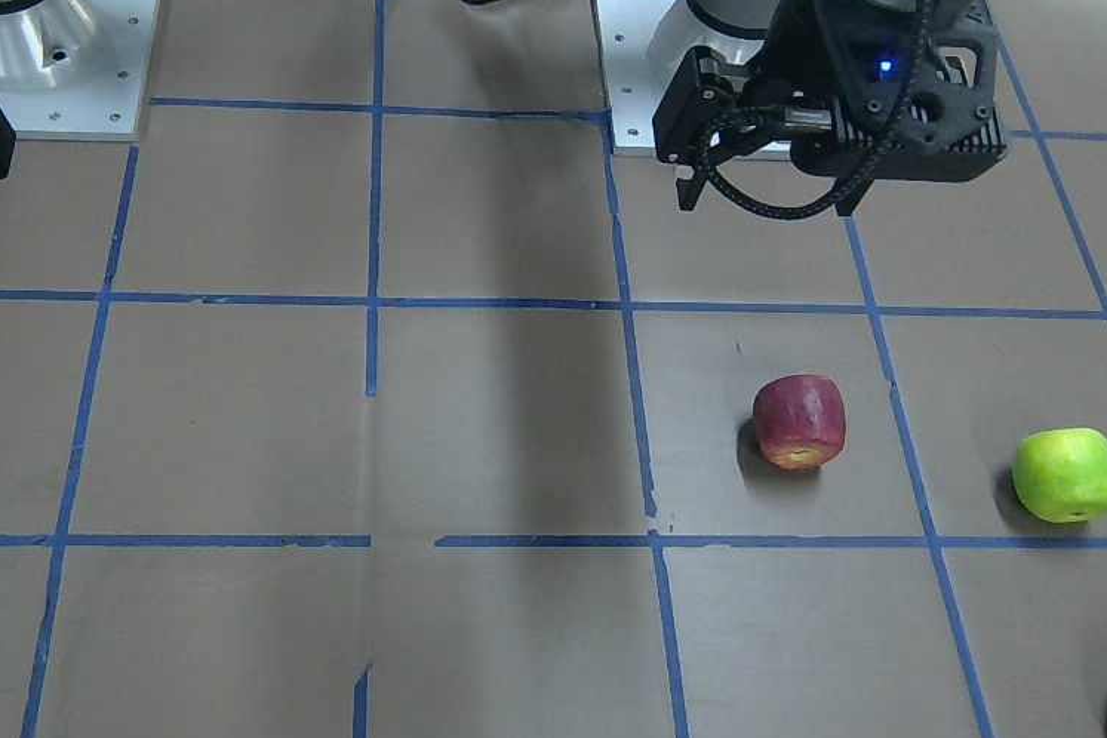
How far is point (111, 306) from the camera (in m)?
0.95
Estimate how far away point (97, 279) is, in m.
0.97
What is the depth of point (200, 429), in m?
0.90
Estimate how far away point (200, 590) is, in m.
0.83
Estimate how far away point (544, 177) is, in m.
1.05
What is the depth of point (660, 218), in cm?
103.7
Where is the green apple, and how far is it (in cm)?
(1060, 474), 84.0 cm
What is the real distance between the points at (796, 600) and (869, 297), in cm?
32.5
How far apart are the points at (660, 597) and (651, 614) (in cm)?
1.6
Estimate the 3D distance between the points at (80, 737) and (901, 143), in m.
0.68
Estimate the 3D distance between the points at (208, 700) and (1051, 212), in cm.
94.7
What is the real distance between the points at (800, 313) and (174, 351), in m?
0.59
